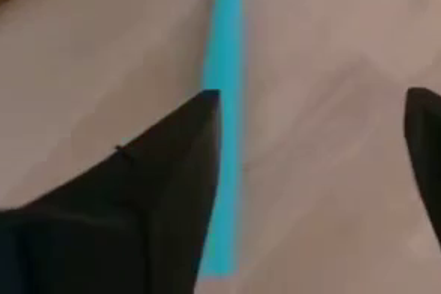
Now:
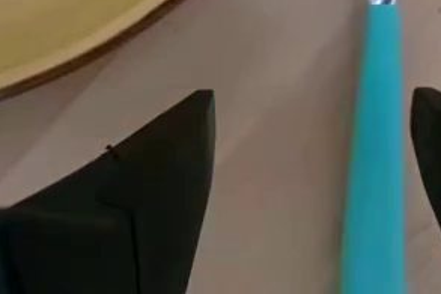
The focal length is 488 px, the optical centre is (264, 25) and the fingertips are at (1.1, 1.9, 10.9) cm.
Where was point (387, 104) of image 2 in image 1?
[226, 69]
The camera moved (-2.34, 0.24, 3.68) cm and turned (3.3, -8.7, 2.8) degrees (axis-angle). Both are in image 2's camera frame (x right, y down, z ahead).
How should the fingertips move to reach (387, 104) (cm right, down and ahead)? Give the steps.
Match in image 1: (226, 69)
Lens distortion: small
Corrected for the turn = (226, 69) rotated by (-3.3, 8.7, -2.8) degrees = (303, 98)
Parallax in x = 303 - 387 = -84 px
Pixels from centre = 303 - 264 = 39 px
Depth = (focal length × move right - pixels from centre × move ahead) / parallax = (488 × (-2.34) - 39 × 3.68) / (-84) = (-1141.92 - 143.52) / (-84) = -1285.44 / (-84) = 15.3 cm
Right of the camera = (x - centre x) × depth / focal length = (387 - 264) × 15.3 / 488 = 3.9 cm
Down from the camera = (y - centre y) × depth / focal length = (104 - 25) × 15.3 / 488 = 2.5 cm
Offset = (right, down, depth) - fingertips = (3.9, 2.5, 15.3) - (1.1, 1.9, 10.9) = (2.8, 0.6, 4.4) cm
Between the fingers? no
